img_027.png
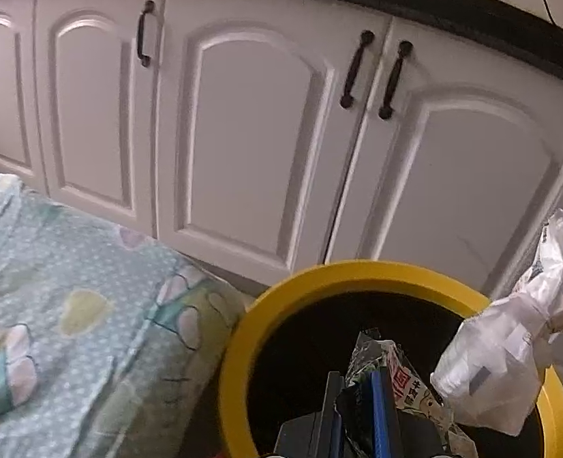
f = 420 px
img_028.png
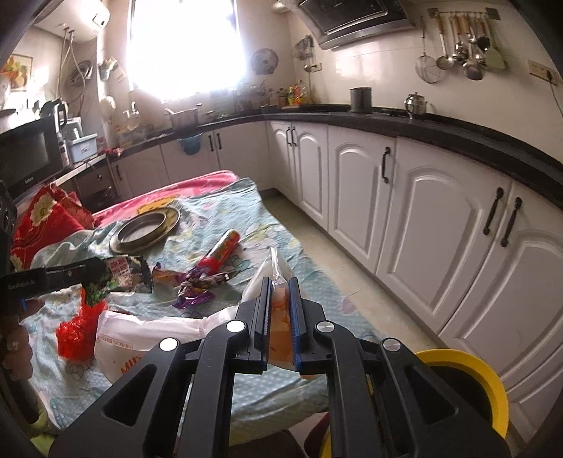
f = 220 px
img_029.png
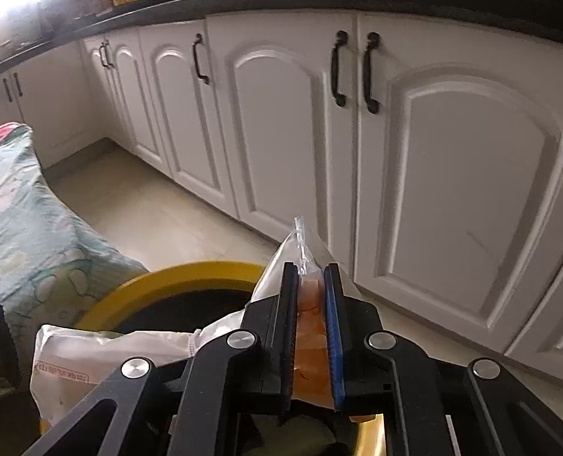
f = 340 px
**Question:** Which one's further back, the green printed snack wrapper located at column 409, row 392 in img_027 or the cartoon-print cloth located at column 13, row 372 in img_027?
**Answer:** the cartoon-print cloth

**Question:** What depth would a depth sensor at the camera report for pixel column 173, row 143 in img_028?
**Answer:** roughly 135.8 centimetres

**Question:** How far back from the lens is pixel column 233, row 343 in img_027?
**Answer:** roughly 27.6 centimetres

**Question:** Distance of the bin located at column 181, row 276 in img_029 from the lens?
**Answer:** roughly 30.9 centimetres

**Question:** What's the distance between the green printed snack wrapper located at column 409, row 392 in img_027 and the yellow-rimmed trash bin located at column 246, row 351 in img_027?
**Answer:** roughly 16.0 centimetres

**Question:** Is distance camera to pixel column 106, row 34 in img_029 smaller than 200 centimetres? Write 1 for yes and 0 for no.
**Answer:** 1

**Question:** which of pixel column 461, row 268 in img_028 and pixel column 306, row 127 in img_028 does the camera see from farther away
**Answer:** pixel column 306, row 127 in img_028

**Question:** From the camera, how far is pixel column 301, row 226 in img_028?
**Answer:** roughly 144.4 centimetres

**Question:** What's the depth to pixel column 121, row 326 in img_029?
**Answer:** roughly 28.9 centimetres

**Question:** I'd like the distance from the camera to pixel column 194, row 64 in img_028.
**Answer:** roughly 150.5 centimetres

